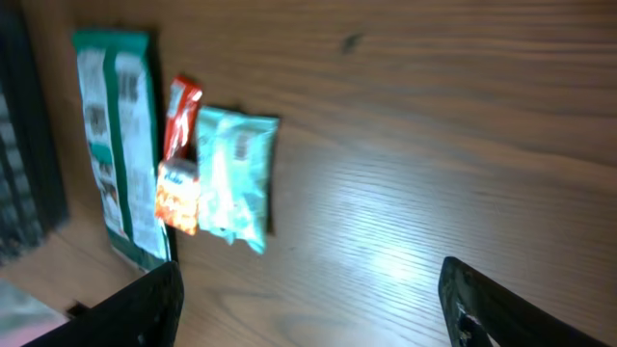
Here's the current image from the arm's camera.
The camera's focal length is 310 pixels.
> How much more forward travel do the fingers need to be level with the mint pack @ (234, 173)?
Approximately 19.1cm.
> is the mint pack @ (234, 173) left of the jaws
(Y/N)
Y
